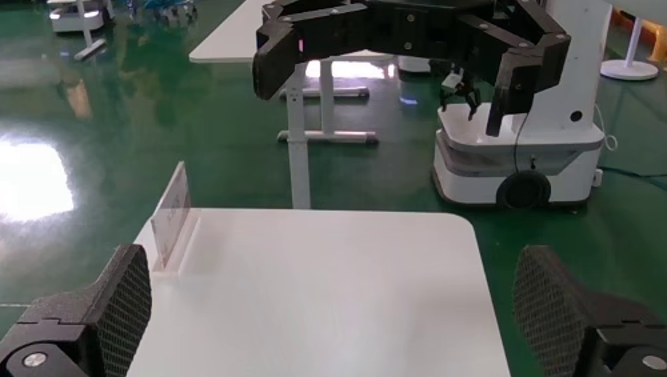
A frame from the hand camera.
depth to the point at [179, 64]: 11ft
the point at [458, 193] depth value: 6ft
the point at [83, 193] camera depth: 7ft
